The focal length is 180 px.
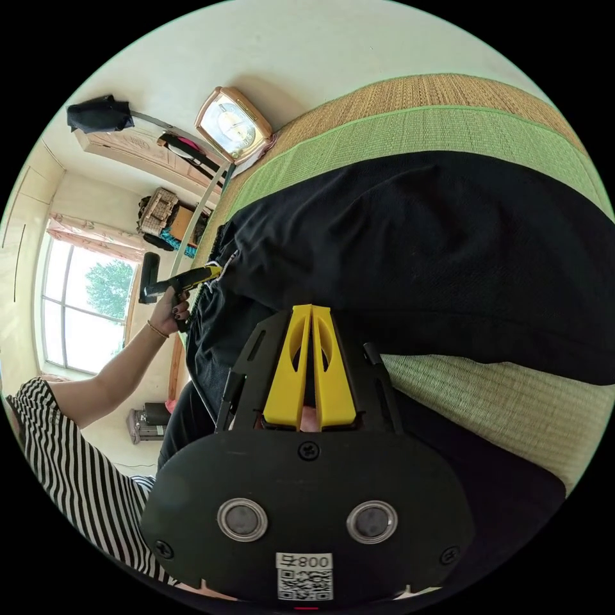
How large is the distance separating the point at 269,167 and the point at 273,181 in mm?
134

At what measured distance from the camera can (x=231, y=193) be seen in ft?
2.270

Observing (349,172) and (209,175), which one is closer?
(349,172)

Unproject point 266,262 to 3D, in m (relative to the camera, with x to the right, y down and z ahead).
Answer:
(-0.063, -0.084, 0.283)

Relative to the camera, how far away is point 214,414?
13.05 inches

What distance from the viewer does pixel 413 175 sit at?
0.149m

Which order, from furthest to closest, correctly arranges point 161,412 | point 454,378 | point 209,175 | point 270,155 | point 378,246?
point 161,412 > point 209,175 > point 270,155 > point 378,246 > point 454,378

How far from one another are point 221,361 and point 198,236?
2.284 m

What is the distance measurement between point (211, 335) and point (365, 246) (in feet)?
1.156

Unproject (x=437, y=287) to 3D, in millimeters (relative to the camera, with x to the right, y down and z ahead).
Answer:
(114, -23, 129)

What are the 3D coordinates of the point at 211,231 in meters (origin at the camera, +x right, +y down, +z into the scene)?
(-0.442, -0.386, 0.728)

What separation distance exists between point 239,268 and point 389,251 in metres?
0.289

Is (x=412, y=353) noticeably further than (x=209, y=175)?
No

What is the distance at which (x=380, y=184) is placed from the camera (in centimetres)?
17.4

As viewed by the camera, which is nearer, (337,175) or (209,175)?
(337,175)

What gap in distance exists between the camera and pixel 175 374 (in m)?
2.864

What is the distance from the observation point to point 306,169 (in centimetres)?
31.7

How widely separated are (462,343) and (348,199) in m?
0.212

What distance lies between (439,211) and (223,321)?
1.269 feet

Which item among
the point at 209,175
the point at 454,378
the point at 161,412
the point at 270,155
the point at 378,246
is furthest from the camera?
the point at 161,412

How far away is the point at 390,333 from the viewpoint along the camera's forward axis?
15.1 cm

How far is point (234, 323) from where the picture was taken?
1.057 ft

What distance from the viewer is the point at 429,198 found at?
0.456 ft
